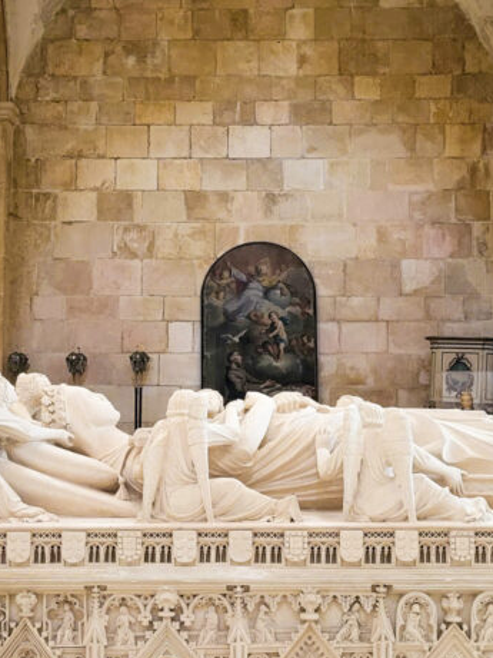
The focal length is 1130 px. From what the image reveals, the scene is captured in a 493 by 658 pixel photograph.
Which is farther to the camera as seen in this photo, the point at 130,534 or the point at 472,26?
the point at 472,26

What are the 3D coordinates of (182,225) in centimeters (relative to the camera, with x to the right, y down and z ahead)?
(-59, -95, 1030)

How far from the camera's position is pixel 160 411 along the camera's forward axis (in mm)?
10139

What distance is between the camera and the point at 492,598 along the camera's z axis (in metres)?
3.06

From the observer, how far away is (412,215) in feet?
33.7

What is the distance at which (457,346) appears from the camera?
9.32 m

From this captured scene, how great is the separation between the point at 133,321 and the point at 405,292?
8.10ft

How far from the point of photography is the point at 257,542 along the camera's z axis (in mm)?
3085

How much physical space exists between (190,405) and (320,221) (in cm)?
721

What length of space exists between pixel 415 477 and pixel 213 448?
1.93 ft

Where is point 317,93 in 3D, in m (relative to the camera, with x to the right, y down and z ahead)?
(0.65, -2.15, 10.32)

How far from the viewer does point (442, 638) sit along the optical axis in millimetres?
3031

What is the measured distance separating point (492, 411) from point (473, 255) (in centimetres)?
170

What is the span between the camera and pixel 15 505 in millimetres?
3167

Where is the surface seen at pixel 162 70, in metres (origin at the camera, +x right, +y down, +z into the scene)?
(-0.77, -2.37, 10.35)

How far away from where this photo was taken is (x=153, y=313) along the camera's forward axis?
10249mm

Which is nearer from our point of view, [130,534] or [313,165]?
[130,534]

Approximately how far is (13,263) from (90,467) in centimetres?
723

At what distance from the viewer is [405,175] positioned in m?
10.3

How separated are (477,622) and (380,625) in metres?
0.26
